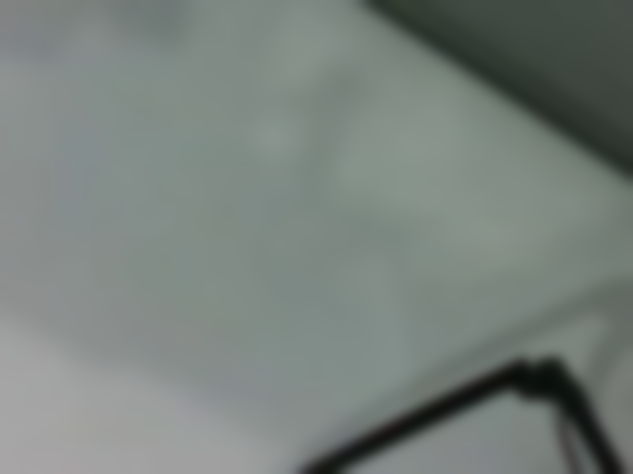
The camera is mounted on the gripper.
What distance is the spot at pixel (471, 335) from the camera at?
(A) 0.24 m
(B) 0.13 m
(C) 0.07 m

A

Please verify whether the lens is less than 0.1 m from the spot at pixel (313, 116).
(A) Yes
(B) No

B

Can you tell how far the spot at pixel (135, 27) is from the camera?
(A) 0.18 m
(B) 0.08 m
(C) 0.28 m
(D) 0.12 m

C

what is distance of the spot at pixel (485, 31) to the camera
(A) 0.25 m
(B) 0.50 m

A

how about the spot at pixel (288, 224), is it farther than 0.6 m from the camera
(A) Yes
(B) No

B

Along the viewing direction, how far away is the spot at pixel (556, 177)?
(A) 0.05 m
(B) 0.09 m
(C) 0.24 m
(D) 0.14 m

C

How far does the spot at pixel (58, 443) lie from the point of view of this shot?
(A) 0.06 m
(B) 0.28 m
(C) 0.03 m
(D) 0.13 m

B

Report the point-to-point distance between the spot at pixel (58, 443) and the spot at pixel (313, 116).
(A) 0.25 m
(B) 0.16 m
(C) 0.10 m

C

